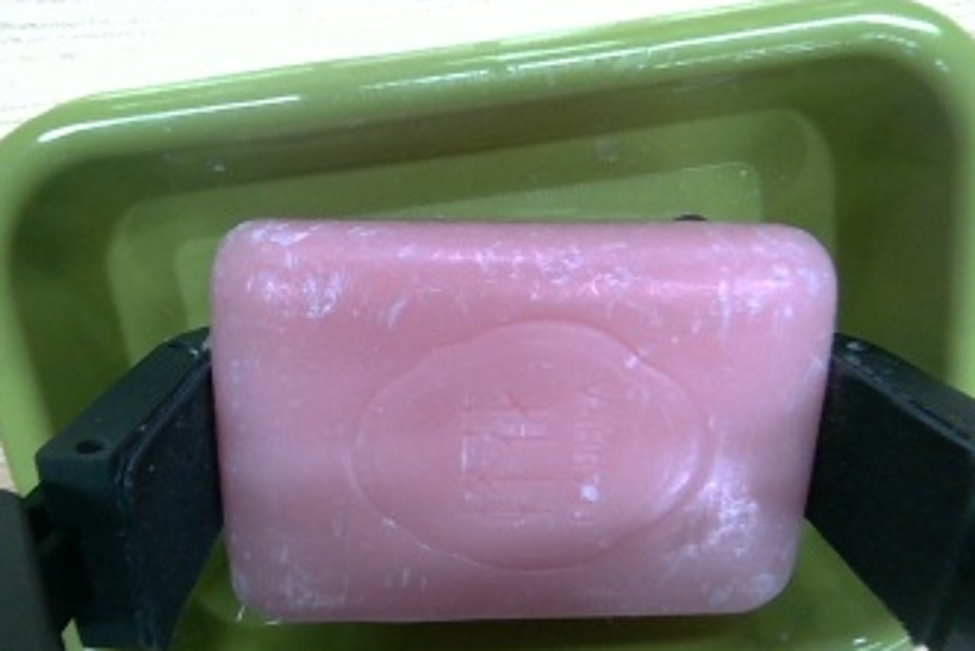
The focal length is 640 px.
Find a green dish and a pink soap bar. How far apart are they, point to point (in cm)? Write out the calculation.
Green dish: at (802, 113), depth ≈ 9.2 cm
Pink soap bar: at (522, 396), depth ≈ 6.9 cm
Difference in the image plane ≈ 5.9 cm
Depth difference = 9.2 - 6.9 = 2.3 cm
Total distance = √(difference in the image plane² + depth difference²) = √(5.9² + 2.3²) = 6.3 cm
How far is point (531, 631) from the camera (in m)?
0.101
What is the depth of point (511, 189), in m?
0.100
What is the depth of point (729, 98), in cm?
8.7
